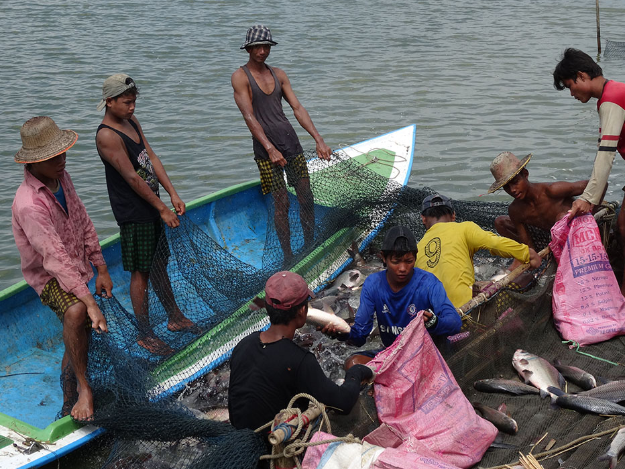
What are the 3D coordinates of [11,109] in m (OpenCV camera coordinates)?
(-5.95, -2.47, 13.48)

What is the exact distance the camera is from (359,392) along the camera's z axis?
3876mm

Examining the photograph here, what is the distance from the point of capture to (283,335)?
3.75 m

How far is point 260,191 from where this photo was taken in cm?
816

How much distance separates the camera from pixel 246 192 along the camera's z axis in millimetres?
8122

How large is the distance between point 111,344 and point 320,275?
104 inches

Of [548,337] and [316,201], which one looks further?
[316,201]

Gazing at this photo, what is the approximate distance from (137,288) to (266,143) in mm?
1892

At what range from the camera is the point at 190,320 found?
6039mm

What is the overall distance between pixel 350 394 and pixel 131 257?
9.03ft

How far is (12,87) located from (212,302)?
422 inches

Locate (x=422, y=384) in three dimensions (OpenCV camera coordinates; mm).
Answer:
(664, 905, 4135)

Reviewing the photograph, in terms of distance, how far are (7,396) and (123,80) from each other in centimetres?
268

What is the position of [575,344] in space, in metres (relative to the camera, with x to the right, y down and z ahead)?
(2.03, 0.85, 5.28)

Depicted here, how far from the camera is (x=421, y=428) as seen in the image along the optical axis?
13.1 feet

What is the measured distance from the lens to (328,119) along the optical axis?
13344 mm

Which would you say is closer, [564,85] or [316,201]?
[564,85]

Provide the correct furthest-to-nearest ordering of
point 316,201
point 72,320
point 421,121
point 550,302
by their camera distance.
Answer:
point 421,121 → point 316,201 → point 550,302 → point 72,320

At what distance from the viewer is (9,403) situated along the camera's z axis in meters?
5.40

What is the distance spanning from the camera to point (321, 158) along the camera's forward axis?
23.3 feet

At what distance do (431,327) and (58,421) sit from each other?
267cm

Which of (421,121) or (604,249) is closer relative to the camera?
(604,249)

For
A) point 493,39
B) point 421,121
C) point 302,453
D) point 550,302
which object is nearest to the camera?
point 302,453
